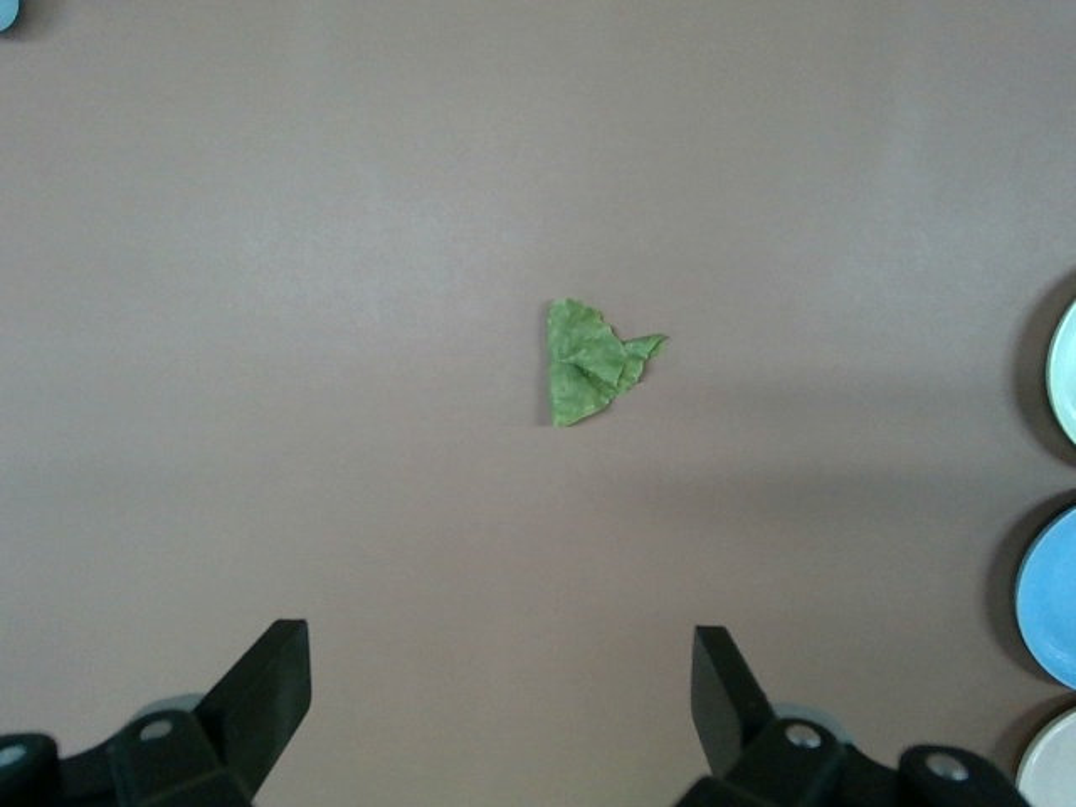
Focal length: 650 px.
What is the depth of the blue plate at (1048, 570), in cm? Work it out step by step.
Physical size ≈ 13.0 cm
Opposite edges: (1045, 528), (1045, 669)
Size in pixels = 669 - 528 = 141 px
Depth = focal length × physical size / size in pixels = 650 × 13.0 / 141 = 59.9 cm
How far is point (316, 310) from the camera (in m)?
0.604
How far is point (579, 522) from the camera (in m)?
0.613
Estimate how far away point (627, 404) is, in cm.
59.7
